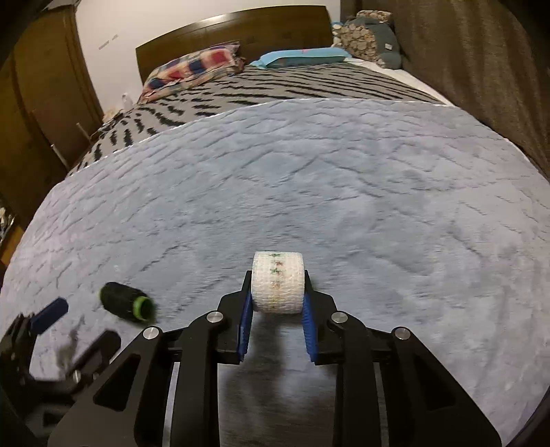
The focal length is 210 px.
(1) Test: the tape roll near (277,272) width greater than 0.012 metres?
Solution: yes
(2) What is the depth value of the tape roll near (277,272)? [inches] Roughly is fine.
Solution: about 4 inches
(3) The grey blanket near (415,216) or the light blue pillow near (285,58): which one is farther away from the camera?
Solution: the light blue pillow
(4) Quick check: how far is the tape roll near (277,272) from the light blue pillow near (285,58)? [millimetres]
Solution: about 1231 millimetres
